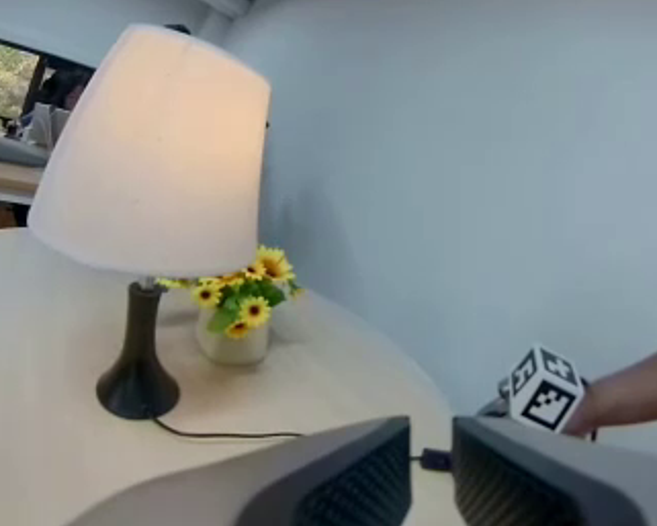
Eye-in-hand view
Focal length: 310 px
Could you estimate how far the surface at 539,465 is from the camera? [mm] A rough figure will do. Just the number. 57
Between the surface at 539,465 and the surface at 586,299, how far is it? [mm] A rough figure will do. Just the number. 810
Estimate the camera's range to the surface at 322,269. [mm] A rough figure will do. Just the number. 1345
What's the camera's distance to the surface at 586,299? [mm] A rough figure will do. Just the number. 603
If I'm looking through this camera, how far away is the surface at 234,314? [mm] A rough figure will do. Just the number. 399
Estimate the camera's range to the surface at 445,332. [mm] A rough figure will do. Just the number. 899
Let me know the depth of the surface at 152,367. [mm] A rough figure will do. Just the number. 332
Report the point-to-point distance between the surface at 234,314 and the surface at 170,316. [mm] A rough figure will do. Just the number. 202
